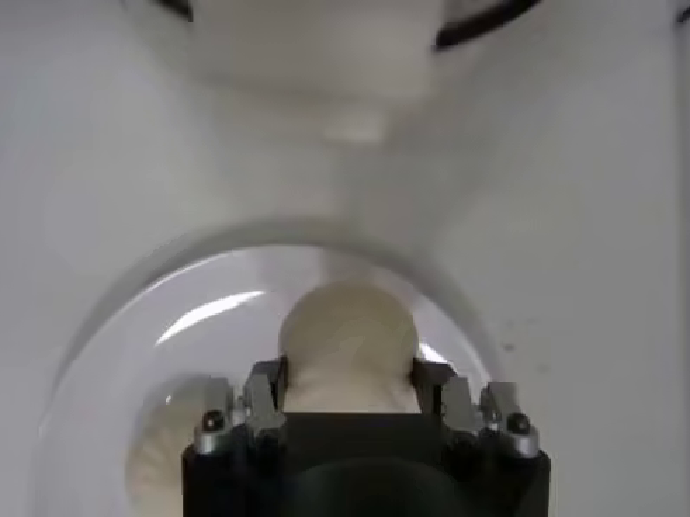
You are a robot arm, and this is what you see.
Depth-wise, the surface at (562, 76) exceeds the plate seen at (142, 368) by three inches.
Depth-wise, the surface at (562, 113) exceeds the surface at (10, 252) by three inches.
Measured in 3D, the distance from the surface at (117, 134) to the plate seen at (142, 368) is seven inches.
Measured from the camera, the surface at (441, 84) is fifteen inches away.
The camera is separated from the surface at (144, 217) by thirteen inches.
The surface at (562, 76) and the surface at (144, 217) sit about fourteen inches from each other.
